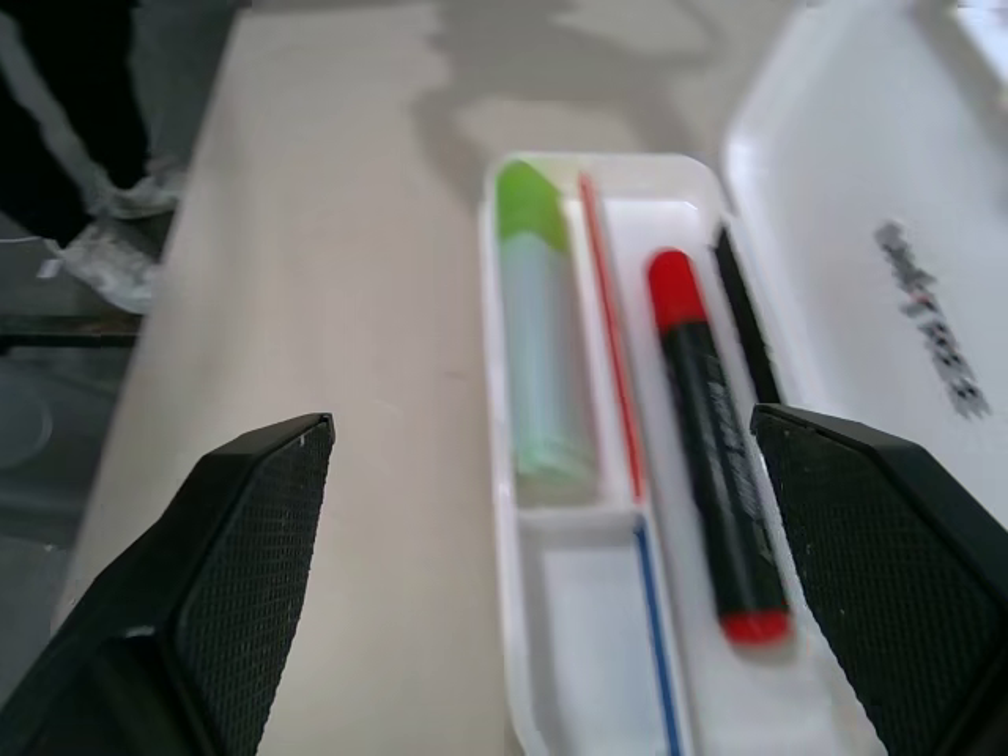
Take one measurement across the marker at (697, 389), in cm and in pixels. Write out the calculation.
Real size ≈ 13.1 cm
Endpoints: (662, 250), (761, 643)
Apparent size = √((761 - 662)² + (643 - 250)²) = 405 px
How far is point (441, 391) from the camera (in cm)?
20.7
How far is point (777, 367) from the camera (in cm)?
20.6
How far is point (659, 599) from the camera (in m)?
0.17
